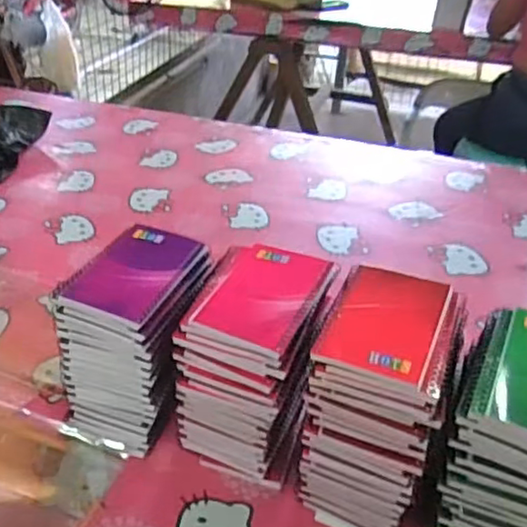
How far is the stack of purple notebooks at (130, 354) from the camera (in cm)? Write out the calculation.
Edge pixels: (149, 226), (86, 437)
Actual size ≈ 21.8 cm
Size in pixels = √((149 - 86)² + (437 - 226)²) = 220 px
Focal length ≈ 610 px
Depth = focal length · actual size / size in pixels = 610 · 21.8 / 220 = 60.4 cm
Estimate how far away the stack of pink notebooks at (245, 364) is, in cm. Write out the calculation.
Edge pixels: (273, 246), (211, 464)
Actual size ≈ 21.4 cm
Size in pixels = √((273 - 211)² + (464 - 246)²) = 227 px
Depth = focal length · actual size / size in pixels = 610 · 21.4 / 227 = 57.5 cm
